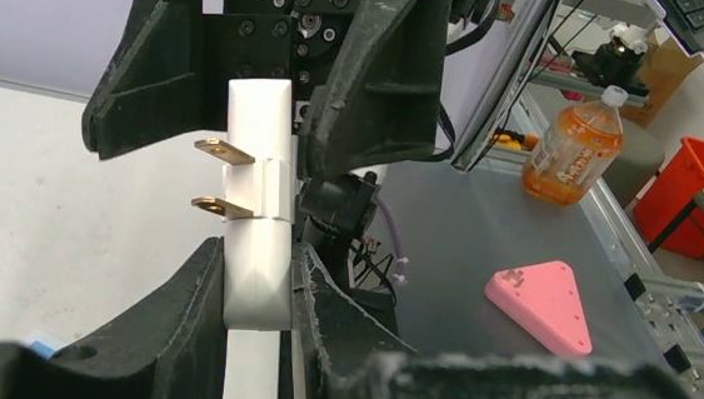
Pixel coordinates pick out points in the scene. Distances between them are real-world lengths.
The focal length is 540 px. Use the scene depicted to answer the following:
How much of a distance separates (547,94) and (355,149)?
126.5 centimetres

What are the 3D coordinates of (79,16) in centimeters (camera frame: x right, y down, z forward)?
(-40.9, -27.5, 75.9)

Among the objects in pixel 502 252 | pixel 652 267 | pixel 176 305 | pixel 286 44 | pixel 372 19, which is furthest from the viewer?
pixel 652 267

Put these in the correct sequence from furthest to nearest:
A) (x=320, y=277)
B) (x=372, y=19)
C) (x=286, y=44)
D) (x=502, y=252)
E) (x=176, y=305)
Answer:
(x=502, y=252)
(x=286, y=44)
(x=372, y=19)
(x=320, y=277)
(x=176, y=305)

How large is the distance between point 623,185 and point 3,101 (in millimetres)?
2400

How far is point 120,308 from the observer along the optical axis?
21.65 inches

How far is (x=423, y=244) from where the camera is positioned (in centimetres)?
77.4

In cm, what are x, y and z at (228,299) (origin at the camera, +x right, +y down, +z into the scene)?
(-2.3, 1.8, 9.6)

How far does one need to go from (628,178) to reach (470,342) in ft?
6.737

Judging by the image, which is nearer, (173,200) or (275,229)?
(275,229)

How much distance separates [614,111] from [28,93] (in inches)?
34.81

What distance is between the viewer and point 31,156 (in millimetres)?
661

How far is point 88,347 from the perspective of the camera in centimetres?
7.3

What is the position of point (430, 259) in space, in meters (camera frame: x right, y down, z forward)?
(0.103, 0.081, 0.755)

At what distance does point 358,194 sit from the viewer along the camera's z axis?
1.915 feet

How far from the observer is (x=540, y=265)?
0.760 meters

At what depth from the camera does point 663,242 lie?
7.199 ft

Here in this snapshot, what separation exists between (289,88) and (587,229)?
34.44 inches

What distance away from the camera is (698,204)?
6.548ft

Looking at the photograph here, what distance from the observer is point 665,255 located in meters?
2.195

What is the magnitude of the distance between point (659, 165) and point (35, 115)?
2.434 metres

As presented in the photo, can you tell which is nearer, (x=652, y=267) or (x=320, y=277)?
(x=320, y=277)
